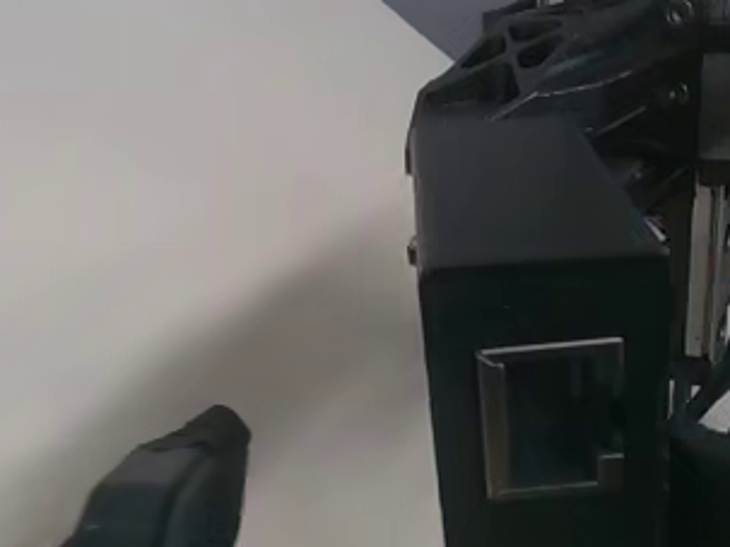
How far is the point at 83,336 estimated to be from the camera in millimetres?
249

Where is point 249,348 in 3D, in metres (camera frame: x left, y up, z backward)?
(0.035, -0.023, -0.284)

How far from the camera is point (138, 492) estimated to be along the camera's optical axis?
0.261 ft

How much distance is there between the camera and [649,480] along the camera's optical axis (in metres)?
0.081

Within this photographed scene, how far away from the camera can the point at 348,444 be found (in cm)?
27.6

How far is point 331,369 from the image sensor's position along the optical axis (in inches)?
11.81

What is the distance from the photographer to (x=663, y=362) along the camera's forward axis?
80mm

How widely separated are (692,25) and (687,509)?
92 mm

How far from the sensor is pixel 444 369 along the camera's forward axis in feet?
0.266

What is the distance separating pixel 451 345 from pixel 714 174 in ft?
0.334

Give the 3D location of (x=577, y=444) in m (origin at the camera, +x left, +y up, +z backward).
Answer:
(-0.018, -0.015, -0.080)

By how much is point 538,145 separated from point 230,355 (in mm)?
184

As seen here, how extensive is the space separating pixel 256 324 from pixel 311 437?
0.044 metres

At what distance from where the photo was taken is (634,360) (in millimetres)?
80

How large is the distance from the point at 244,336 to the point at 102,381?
0.188ft

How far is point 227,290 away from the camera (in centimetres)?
30.1

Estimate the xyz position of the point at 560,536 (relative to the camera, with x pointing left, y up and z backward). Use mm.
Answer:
(-17, -23, -83)

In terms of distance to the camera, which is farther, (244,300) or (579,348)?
(244,300)
